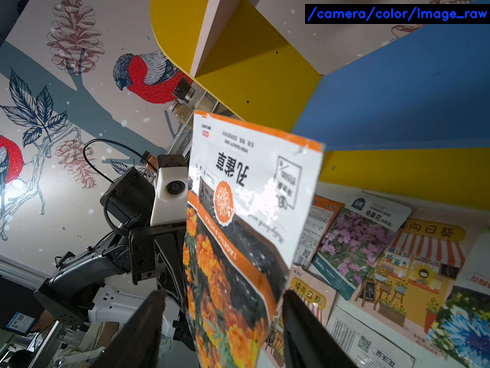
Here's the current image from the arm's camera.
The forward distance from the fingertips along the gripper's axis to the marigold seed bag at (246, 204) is 0.6 inches.
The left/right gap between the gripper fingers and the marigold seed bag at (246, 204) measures 0.4 inches right.
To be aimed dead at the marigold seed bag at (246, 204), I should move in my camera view up.
